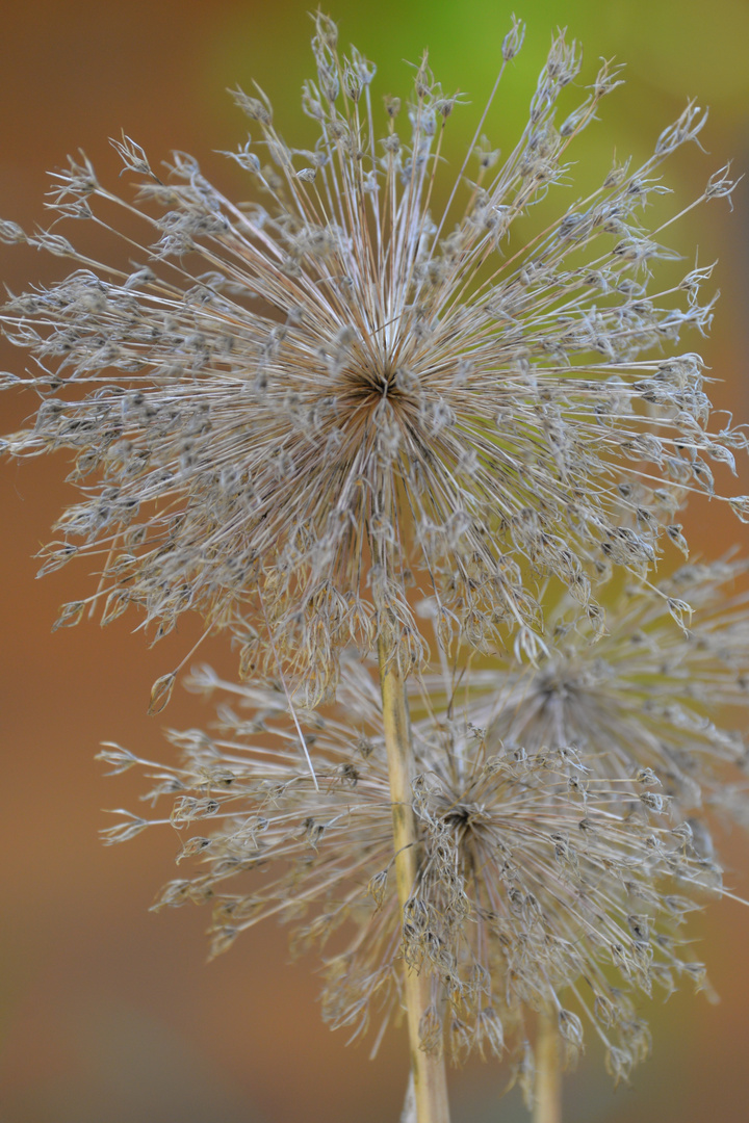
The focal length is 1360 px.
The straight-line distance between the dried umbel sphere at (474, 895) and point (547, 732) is 67 mm.
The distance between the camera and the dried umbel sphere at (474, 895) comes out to 308 mm.
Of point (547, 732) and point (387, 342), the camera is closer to point (387, 342).
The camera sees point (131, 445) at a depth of 278 mm.
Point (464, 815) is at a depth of 296 mm.
